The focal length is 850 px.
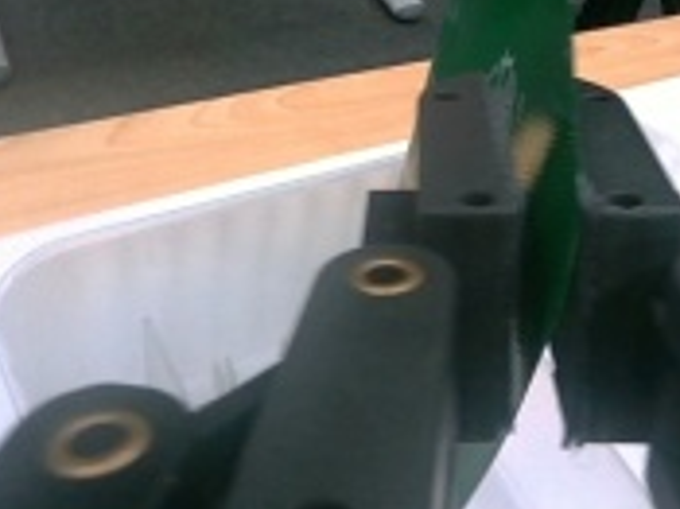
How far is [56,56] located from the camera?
4.785ft

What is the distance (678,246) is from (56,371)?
186 millimetres

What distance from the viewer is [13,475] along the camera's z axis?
2.41 inches

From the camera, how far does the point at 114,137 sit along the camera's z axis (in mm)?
416

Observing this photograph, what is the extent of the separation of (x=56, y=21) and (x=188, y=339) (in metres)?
1.391

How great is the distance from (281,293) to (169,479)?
225 mm

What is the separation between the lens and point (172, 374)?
0.271 metres

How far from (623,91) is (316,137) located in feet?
0.621

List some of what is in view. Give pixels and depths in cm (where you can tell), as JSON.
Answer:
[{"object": "tray", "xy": [161, 289], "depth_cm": 25.6}, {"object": "packet", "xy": [514, 36]}]

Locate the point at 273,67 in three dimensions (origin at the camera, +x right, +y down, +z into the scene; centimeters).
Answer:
(-11.4, -33.5, 151.8)

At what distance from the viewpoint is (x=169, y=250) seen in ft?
0.814

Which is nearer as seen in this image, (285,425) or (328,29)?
(285,425)

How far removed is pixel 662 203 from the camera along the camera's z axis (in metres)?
0.084

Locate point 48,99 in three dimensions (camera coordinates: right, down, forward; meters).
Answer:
(-0.453, -0.248, 1.386)

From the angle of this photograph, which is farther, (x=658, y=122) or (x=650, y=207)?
(x=658, y=122)

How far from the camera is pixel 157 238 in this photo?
244mm

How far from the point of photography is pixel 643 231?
0.082 metres

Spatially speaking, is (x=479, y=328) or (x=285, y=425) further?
(x=479, y=328)
